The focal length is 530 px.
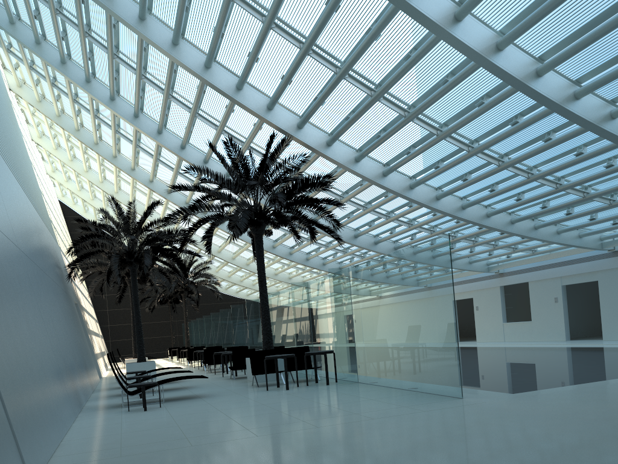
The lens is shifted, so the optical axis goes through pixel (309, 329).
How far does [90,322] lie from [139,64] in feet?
51.9

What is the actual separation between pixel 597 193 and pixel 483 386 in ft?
25.1

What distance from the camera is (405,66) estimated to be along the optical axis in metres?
10.9

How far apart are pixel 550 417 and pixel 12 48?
2386 centimetres

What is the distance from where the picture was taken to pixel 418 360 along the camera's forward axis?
9537 millimetres

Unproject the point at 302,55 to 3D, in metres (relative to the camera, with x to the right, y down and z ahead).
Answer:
(-0.14, -6.16, 11.84)

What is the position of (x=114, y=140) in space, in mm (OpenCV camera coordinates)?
(-8344, -8142, 22626)

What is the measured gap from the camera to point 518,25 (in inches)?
355

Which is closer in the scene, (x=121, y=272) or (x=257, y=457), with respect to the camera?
(x=257, y=457)

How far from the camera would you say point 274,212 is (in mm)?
15782

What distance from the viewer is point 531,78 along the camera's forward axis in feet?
32.1

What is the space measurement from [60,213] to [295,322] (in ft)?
94.3

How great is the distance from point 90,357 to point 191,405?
34.1 feet

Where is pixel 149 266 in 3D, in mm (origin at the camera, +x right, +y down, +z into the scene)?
(-5366, -2153, 17754)

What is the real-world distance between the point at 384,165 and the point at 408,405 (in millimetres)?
9859

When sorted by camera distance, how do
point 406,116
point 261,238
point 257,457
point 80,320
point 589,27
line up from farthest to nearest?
point 80,320, point 261,238, point 406,116, point 589,27, point 257,457

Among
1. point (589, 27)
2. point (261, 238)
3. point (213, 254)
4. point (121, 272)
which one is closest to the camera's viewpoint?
point (589, 27)

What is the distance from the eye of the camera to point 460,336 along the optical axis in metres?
35.1

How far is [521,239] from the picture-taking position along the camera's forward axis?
19.4 meters

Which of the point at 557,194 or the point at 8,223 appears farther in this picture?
the point at 557,194

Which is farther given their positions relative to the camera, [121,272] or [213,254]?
[213,254]

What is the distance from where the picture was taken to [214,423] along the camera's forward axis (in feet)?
26.2

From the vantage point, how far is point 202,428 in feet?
24.9
